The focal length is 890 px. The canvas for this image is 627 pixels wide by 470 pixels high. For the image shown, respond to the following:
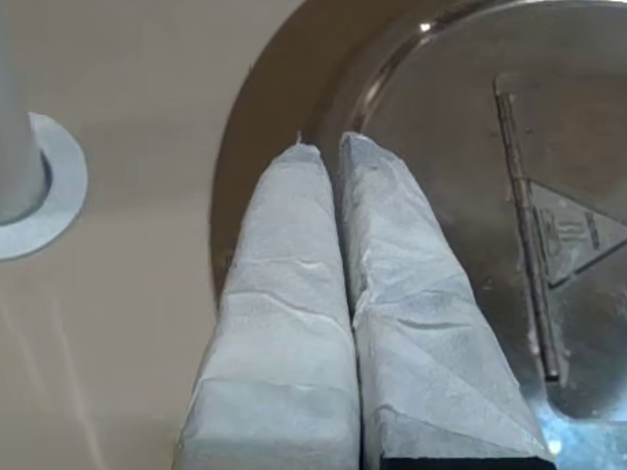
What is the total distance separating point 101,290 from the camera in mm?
286

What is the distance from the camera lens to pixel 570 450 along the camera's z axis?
27.4 cm

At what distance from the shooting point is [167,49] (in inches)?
13.31

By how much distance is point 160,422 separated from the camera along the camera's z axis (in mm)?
267

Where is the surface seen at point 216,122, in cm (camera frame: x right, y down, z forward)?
(-3.6, -4.1, 32.4)

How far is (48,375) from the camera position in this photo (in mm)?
270

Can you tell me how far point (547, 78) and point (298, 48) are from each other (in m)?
0.097

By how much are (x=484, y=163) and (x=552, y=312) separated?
0.197 feet

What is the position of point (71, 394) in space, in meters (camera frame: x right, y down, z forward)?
(-0.074, 0.049, 0.268)

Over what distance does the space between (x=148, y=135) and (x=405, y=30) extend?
108mm

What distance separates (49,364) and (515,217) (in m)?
0.165

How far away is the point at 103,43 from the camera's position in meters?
0.336

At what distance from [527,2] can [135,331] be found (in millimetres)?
210

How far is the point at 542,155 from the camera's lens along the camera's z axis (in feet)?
1.085

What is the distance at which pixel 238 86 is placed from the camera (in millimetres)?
334

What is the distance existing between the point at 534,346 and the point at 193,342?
0.361ft

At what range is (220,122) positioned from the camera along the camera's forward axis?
0.325m

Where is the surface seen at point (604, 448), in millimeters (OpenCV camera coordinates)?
(88, 65, 279)
